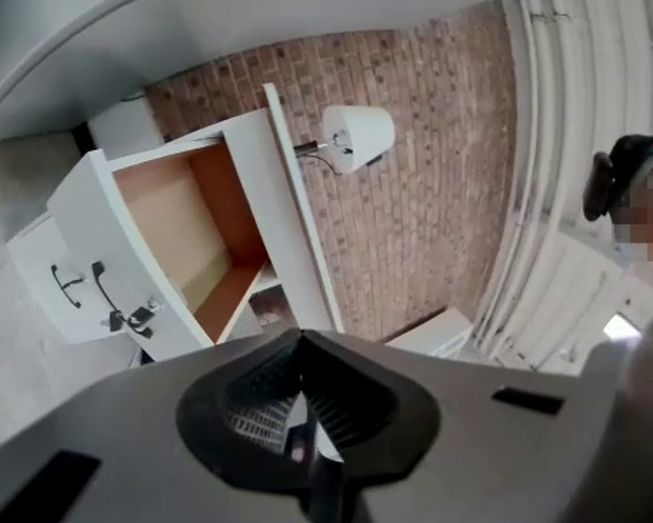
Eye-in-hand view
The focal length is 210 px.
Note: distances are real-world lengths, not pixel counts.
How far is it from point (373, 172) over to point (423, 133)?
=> 36.7 cm
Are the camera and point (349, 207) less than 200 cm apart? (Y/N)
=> Y
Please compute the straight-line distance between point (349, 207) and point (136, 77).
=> 104.7 cm
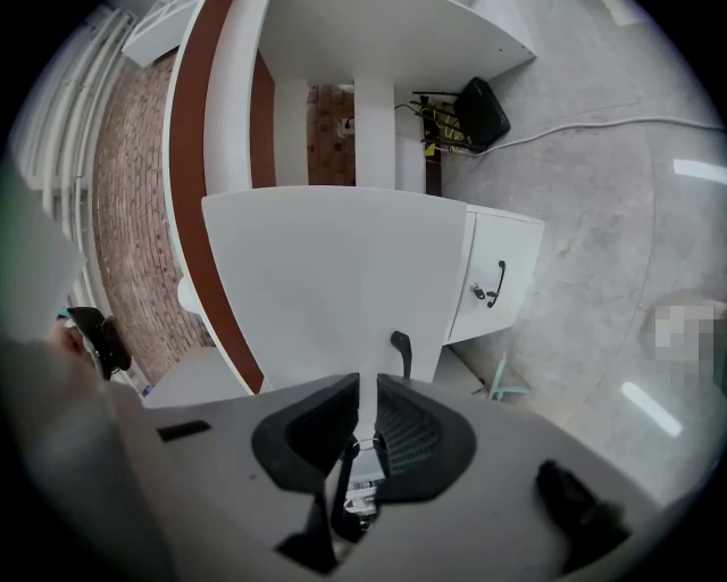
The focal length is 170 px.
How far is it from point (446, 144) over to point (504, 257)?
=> 49.1 cm
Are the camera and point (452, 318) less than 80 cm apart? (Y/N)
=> Y
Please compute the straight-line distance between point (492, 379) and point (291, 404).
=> 73.9 cm
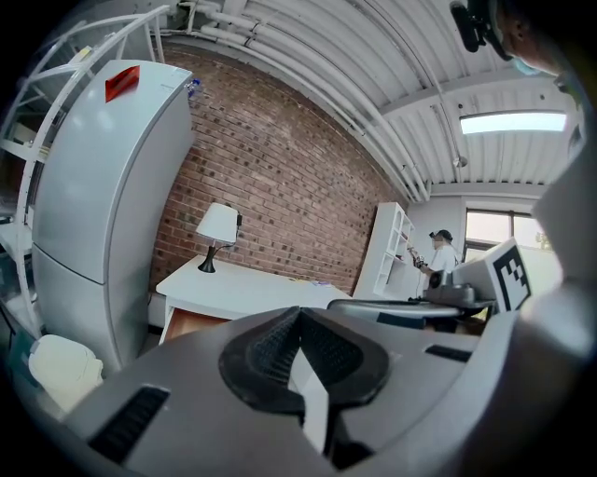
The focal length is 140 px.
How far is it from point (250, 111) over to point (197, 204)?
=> 91.8 cm
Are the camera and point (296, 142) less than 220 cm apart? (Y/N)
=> Y
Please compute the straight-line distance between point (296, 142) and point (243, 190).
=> 69.5 cm
